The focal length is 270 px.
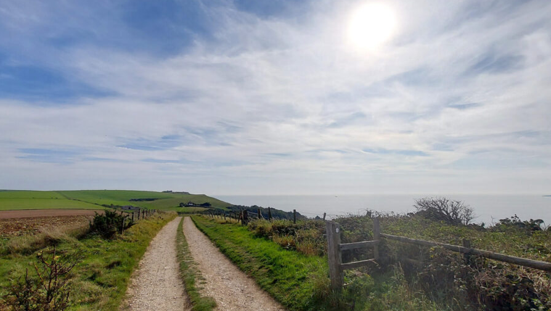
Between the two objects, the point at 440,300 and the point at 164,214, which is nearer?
the point at 440,300

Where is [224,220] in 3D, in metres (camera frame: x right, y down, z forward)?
(-7.10, 9.00, 37.29)

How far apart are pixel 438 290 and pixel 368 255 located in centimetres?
269

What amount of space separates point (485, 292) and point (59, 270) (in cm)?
790

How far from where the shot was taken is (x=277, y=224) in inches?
731

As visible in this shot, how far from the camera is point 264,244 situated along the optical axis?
15120 millimetres

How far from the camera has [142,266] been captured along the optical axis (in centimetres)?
1221

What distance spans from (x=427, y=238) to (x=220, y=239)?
1502cm

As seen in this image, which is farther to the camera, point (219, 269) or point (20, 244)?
point (20, 244)

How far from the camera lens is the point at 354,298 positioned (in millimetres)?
6892

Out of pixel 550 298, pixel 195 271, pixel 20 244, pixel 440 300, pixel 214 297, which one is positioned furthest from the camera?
pixel 20 244

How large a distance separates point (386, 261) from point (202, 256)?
9787 millimetres

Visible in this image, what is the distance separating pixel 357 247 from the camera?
826 centimetres

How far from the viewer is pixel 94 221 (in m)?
17.8

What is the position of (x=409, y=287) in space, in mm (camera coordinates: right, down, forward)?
(3203, 3194, 6718)

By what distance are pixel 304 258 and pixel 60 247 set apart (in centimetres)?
1272

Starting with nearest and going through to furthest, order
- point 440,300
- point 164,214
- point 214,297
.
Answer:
point 440,300 < point 214,297 < point 164,214

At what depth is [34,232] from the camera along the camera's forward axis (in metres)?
19.1

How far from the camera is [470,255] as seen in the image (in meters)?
6.05

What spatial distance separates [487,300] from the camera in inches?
207

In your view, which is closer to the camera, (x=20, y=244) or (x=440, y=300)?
(x=440, y=300)

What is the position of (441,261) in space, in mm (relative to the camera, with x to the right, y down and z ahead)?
(3892, 2521, 6613)

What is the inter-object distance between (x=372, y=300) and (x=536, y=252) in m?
3.93
